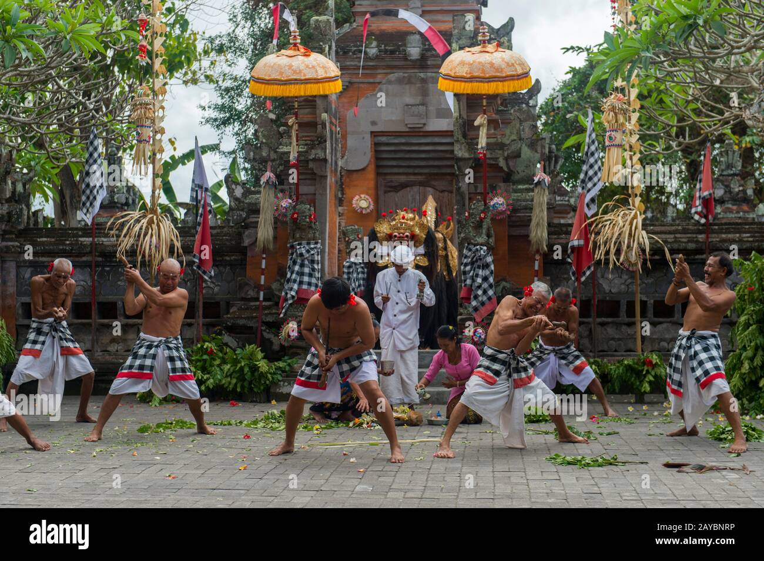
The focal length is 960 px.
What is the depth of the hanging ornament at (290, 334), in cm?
1367.2
